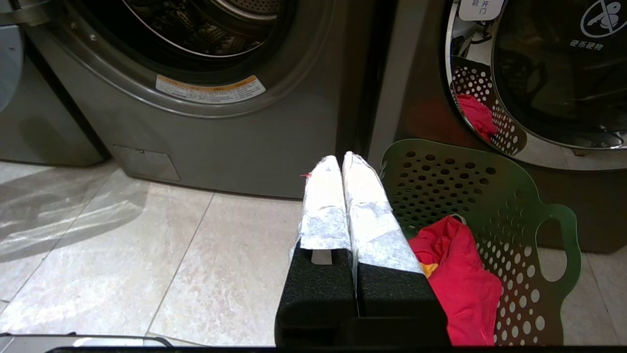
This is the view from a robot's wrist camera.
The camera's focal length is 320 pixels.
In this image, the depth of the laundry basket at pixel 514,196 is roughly 62.5 centimetres.
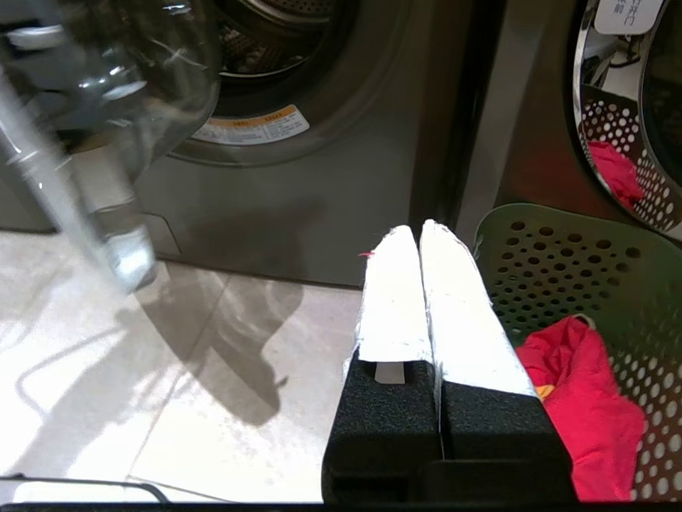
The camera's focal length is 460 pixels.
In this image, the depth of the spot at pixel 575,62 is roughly 46.4 centimetres.
